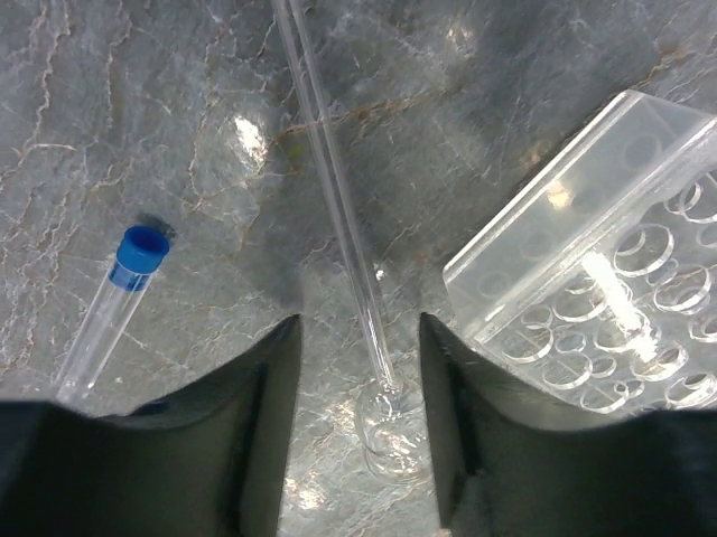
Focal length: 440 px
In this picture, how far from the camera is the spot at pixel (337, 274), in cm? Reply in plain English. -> The spot at pixel (337, 274) is at a depth of 14.8 cm.
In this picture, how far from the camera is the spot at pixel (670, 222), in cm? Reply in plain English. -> The spot at pixel (670, 222) is at a depth of 14.1 cm.
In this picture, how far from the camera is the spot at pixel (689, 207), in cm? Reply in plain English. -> The spot at pixel (689, 207) is at a depth of 13.8 cm.
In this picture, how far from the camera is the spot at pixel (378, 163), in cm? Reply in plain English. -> The spot at pixel (378, 163) is at a depth of 12.9 cm.
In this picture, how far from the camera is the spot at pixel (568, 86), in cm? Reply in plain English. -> The spot at pixel (568, 86) is at a depth of 11.9 cm.
